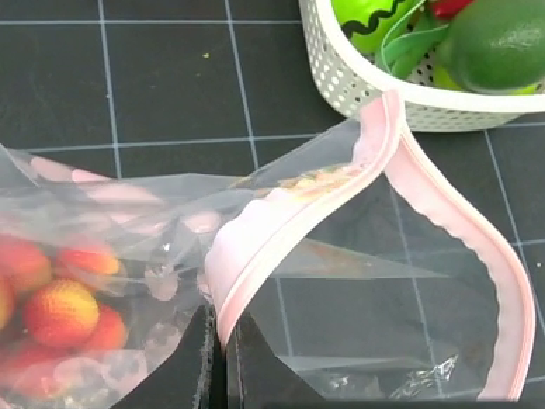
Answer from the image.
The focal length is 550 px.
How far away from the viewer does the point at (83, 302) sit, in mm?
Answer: Roughly 318 mm.
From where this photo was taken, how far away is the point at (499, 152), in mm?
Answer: Its depth is about 495 mm.
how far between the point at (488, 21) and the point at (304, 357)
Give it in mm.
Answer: Just about 250 mm.
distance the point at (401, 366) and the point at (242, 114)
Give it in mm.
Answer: Close to 225 mm.
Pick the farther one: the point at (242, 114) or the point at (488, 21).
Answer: The point at (242, 114) is further.
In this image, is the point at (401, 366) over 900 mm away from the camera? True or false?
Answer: False.
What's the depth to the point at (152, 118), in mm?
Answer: 420 mm from the camera.
